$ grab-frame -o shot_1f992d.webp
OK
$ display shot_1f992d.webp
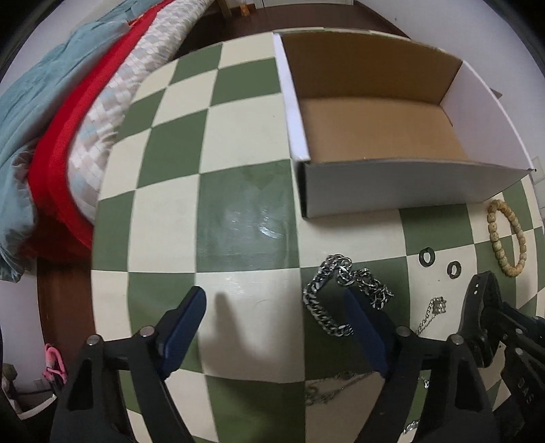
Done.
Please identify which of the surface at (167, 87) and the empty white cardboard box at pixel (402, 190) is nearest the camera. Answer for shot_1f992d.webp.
empty white cardboard box at pixel (402, 190)
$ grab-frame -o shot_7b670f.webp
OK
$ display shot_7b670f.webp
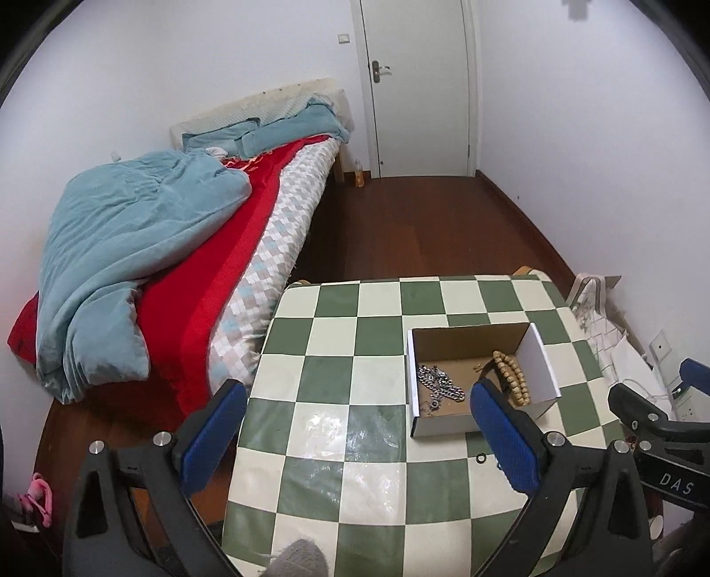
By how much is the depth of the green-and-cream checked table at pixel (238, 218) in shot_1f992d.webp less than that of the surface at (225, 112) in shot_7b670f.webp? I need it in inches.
59.7
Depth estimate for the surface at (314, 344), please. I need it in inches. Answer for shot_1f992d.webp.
4.7
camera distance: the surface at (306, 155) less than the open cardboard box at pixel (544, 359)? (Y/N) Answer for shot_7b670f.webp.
N
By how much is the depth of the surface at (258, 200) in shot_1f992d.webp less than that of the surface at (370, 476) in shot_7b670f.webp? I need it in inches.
4.9
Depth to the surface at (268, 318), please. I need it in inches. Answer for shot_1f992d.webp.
5.1
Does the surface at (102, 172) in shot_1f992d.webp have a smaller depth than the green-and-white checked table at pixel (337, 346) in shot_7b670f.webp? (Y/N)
Y
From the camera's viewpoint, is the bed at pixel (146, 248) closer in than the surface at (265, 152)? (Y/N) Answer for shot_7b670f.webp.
Y
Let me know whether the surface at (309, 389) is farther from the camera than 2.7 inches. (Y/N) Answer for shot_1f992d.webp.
Y
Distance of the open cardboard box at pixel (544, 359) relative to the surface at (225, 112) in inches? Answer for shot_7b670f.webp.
99.6
